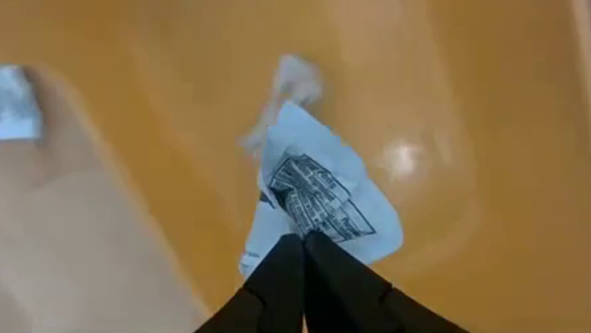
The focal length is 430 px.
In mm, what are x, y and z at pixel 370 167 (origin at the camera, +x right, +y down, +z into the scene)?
(34, 0, 203)

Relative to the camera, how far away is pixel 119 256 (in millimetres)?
222

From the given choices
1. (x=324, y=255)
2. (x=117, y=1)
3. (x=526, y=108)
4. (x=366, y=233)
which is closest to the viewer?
(x=324, y=255)

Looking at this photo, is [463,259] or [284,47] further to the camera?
[463,259]

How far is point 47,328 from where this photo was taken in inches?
9.47

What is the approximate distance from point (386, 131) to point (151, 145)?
0.103 metres

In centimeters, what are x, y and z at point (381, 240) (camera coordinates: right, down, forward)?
(2.4, 2.1, 12.6)

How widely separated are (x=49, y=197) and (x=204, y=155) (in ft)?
0.280

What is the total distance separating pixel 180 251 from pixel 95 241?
7.5 cm

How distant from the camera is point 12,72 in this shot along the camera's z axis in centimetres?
17.8

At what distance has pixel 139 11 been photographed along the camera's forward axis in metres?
0.175

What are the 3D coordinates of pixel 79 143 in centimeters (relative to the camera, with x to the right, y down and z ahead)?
(-10.4, -1.1, 19.7)

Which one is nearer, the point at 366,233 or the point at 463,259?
the point at 366,233

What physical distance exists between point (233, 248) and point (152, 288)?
5.6 cm

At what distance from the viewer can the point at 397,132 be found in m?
0.197

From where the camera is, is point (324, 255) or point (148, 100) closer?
point (324, 255)

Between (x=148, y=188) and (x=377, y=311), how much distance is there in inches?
4.78

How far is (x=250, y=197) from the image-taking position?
207 millimetres

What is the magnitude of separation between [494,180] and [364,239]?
11.0 centimetres

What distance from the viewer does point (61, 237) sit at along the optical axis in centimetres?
21.7

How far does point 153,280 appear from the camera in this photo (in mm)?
228

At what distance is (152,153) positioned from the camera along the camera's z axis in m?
0.176

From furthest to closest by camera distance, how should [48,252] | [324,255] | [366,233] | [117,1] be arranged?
[48,252]
[117,1]
[366,233]
[324,255]
